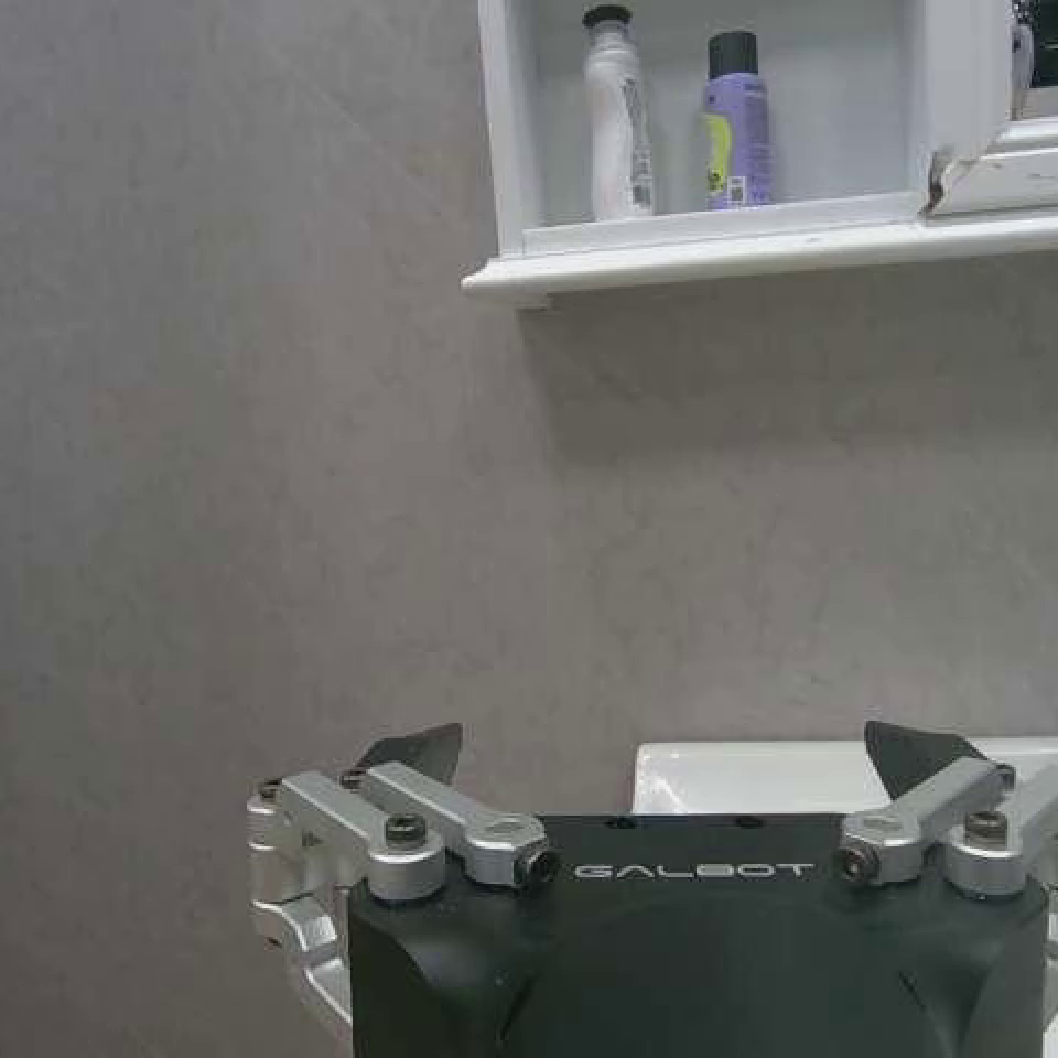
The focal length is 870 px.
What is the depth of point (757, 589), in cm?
67.1
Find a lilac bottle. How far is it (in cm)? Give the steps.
Location: (737, 98)
Edges: (706, 120), (768, 119)
Size in the image = √((768 − 706)² + (120 − 119)²) = 62 px
Physical size ≈ 4.0 cm
Depth = focal length × physical size / size in the image = 870 × 4.0 / 62 = 56.1 cm
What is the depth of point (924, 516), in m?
0.65
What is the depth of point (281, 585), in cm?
72.3
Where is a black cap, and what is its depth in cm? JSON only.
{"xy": [732, 49], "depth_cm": 55.5}
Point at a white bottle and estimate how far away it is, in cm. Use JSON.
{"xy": [624, 188], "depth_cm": 57.0}
